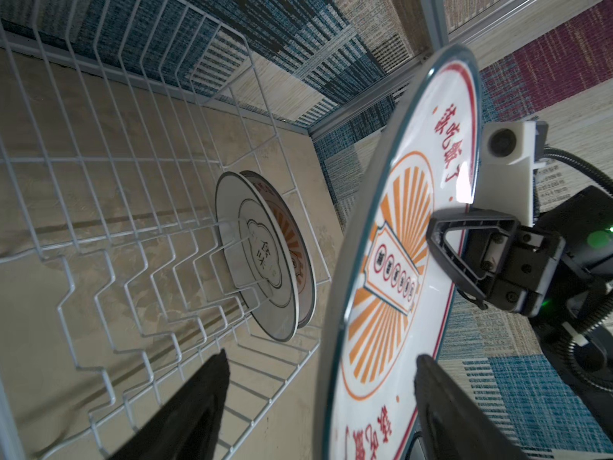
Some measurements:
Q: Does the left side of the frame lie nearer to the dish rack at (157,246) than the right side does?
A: yes
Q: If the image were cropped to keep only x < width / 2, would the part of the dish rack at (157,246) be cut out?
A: no
